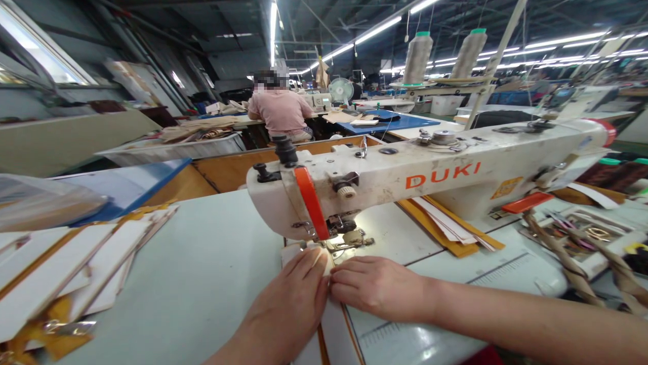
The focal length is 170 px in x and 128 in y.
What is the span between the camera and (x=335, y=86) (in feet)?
6.889

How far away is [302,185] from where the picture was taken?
112 millimetres

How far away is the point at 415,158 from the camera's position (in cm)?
16.0

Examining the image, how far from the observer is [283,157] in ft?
0.561

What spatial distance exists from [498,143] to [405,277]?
0.246 meters

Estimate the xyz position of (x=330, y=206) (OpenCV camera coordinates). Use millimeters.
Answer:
(8, 31, 168)

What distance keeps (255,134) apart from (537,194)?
2.352 meters

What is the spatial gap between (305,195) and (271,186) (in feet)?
0.155

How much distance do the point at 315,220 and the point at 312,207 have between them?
0.017 meters

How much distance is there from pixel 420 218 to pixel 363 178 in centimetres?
22.9

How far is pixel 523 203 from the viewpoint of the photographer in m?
0.232

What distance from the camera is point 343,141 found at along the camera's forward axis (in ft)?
3.320

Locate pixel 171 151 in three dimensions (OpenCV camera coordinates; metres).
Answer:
(-0.975, -0.268, 1.269)

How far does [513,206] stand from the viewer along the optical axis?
231 mm

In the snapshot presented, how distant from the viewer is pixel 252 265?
0.298 m

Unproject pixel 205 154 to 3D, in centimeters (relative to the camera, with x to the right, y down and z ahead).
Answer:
(-77.9, -25.2, 127.4)

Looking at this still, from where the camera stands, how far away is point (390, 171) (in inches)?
6.15

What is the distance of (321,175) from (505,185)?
29.3cm
